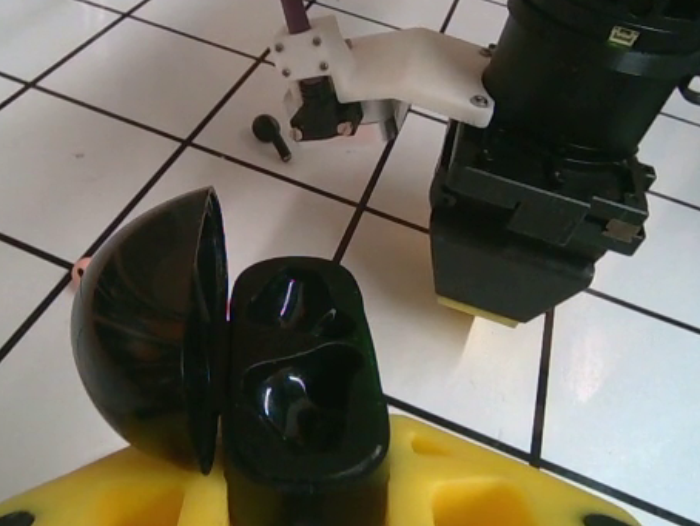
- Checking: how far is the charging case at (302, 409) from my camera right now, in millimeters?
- Around 78 millimeters.
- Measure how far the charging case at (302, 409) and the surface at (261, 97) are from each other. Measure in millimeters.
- Estimated: 309 millimeters.
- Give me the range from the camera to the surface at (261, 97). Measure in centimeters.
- 36.0 centimeters.
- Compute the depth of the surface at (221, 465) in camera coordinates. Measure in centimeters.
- The depth is 7.1 centimeters.
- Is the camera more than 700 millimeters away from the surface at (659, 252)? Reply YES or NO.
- NO
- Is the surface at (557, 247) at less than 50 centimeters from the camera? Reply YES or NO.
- YES
